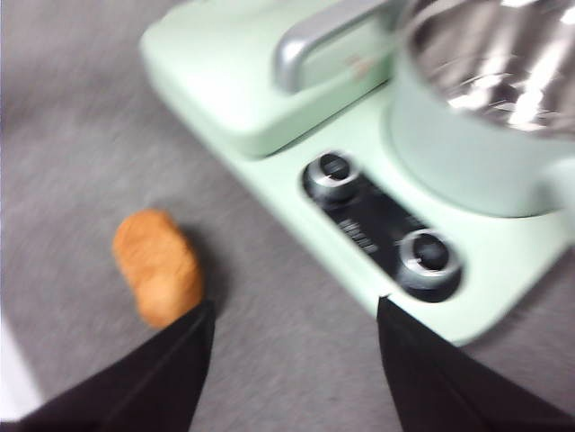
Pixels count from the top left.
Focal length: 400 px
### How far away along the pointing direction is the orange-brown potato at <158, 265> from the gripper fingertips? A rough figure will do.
roughly 14 cm

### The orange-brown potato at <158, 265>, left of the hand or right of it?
left

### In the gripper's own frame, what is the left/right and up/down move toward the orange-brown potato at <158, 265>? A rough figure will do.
left by 9 cm, down by 6 cm

